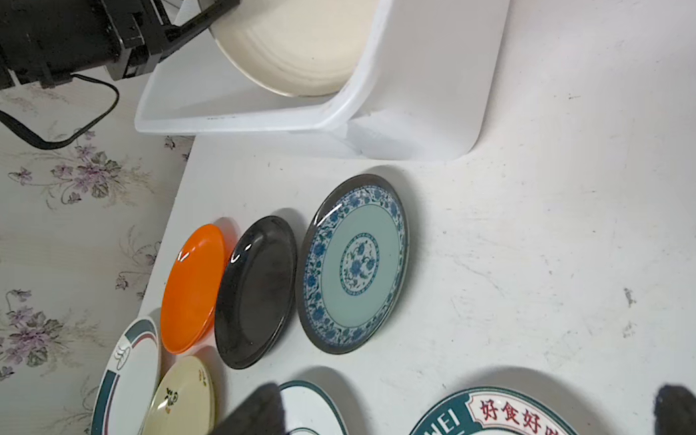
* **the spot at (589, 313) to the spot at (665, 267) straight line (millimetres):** 54
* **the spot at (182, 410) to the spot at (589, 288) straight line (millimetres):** 506
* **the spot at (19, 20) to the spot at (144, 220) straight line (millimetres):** 576
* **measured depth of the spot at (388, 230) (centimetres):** 41.8
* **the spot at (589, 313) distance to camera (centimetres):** 26.5
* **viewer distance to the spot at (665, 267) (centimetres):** 23.3
